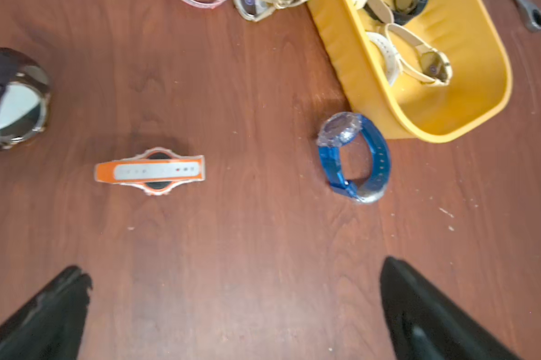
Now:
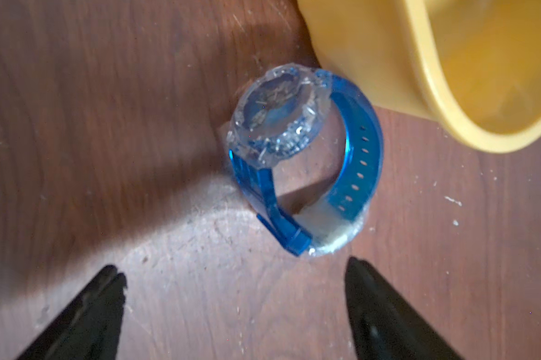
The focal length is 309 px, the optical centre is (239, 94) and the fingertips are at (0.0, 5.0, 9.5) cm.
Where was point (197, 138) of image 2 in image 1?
[303, 143]
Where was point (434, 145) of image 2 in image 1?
[426, 174]
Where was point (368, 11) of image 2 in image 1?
[374, 89]
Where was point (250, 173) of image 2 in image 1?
[328, 155]
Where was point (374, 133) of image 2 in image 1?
[384, 147]
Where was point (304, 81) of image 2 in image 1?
[349, 115]
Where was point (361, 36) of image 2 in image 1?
[373, 100]
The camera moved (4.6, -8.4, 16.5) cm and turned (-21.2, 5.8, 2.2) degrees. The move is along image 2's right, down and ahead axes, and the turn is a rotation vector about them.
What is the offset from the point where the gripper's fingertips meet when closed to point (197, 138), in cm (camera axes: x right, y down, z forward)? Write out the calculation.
Same point in image 1: (303, 143)
Lens distortion: small
With the camera's turn undone = (303, 143) rotated by (21.2, -5.8, -2.2) degrees = (271, 25)
Disparity in y = 25 − 138 = -113 px
Pixels from centre = 25 − 94 = -69 px
Depth = (focal length × move down − pixels from centre × move ahead) / disparity = (309 × (-8.4) − (-69) × 16.5) / (-113) = (-2595.6 − (-1138.5)) / (-113) = -1457.1 / (-113) = 12.9 cm
Right of the camera = (x − centre x) × depth / focal length = (197 − 239) × 12.9 / 309 = -1.8 cm
Down from the camera = (y − centre y) × depth / focal length = (138 − 94) × 12.9 / 309 = 1.8 cm
From the fingertips = (right, down, depth) − fingertips = (-1.8, 1.8, 12.9) − (0.0, 5.0, 9.5) = (-1.8, -3.2, 3.4) cm
Between the fingers? no
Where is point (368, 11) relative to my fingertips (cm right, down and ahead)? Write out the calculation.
Same point in image 1: (374, 89)
Lens distortion: small
With the camera's turn undone = (374, 89) rotated by (21.2, -5.8, -2.2) degrees = (345, -34)
Disparity in y = -34 − 11 = -45 px
Pixels from centre = -34 − 94 = -128 px
Depth = (focal length × move down − pixels from centre × move ahead) / disparity = (309 × (-8.4) − (-128) × 16.5) / (-45) = (-2595.6 − (-2112)) / (-45) = -483.6 / (-45) = 10.7 cm
Right of the camera ≈ 4.4 cm
Down from the camera ≈ -2.7 cm
From the fingertips = (right, down, depth) − fingertips = (4.4, -2.7, 10.7) − (0.0, 5.0, 9.5) = (4.4, -7.7, 1.2) cm
Between the fingers? no
